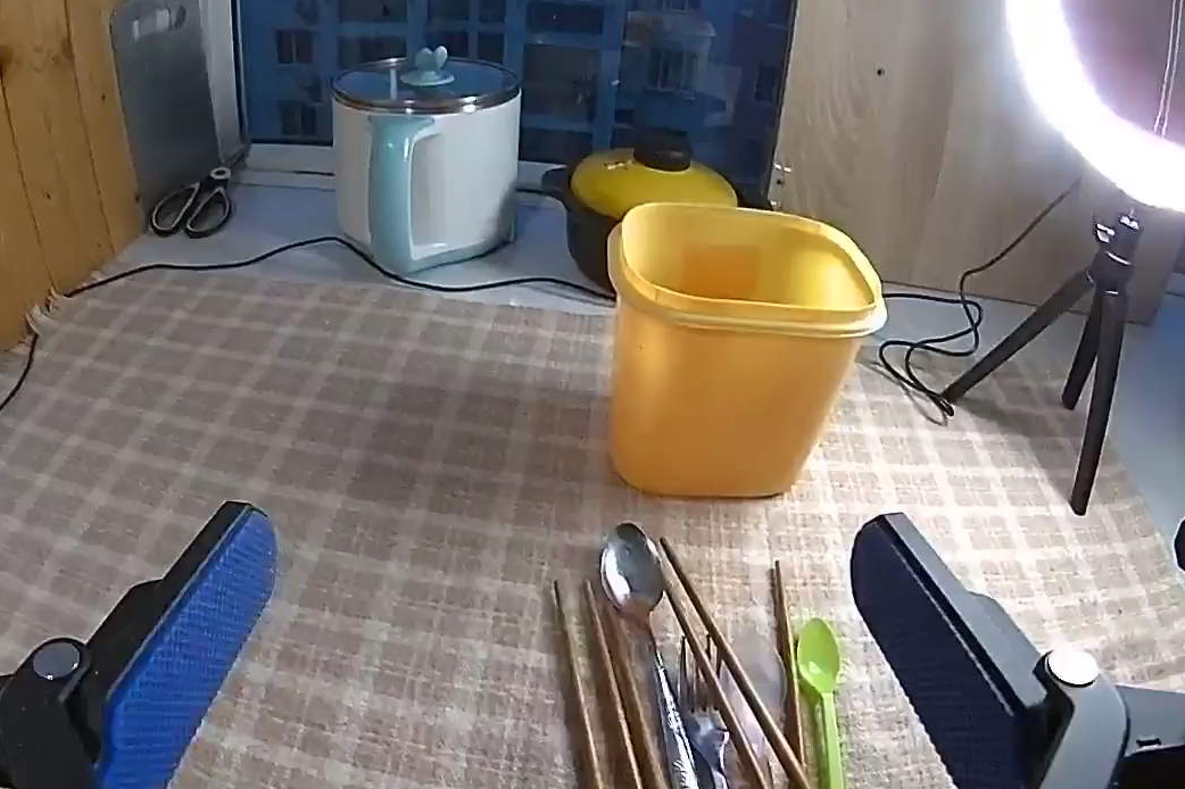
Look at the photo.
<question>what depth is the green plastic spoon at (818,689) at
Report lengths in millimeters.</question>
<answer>Estimated at 288 mm.</answer>
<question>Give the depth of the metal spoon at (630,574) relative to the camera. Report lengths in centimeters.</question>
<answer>34.3 cm.</answer>
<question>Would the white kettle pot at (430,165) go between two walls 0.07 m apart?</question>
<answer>nope</answer>
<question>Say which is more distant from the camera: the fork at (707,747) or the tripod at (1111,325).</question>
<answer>Farther: the tripod</answer>
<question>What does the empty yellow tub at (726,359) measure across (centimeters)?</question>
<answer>13.1 cm</answer>
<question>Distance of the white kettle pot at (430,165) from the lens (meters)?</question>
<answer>It's about 0.542 m away.</answer>
